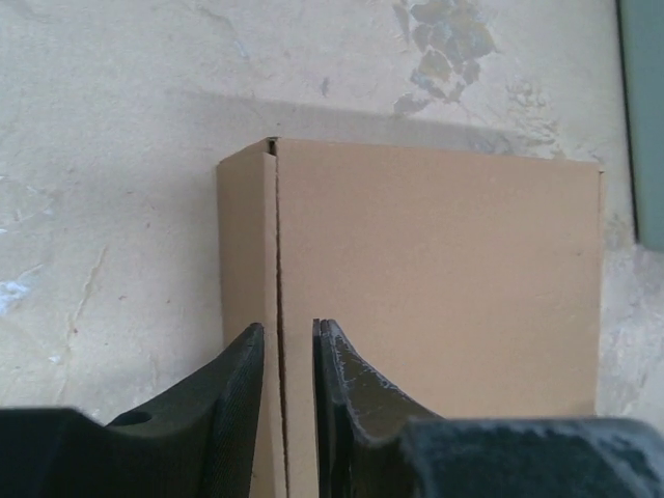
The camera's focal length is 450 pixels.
Which is nearest the camera out of the point at (380,364) and the point at (645,146)?
a: the point at (645,146) b: the point at (380,364)
b
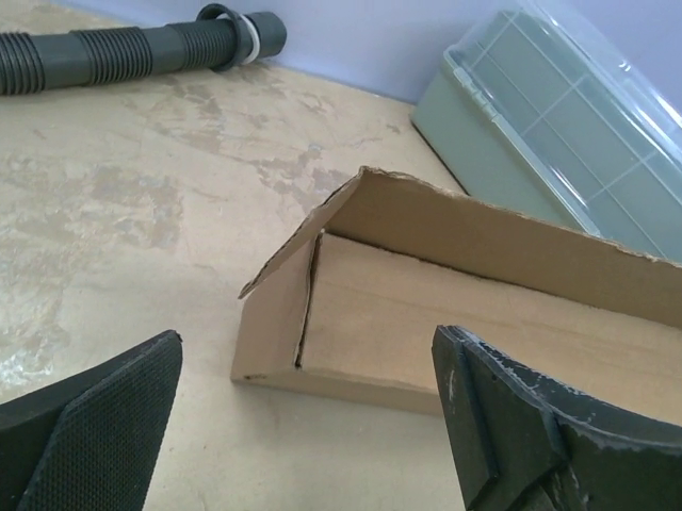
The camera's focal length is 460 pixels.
Which is nearest the camera out of the point at (102,190) and the point at (238,449)?
a: the point at (102,190) b: the point at (238,449)
b
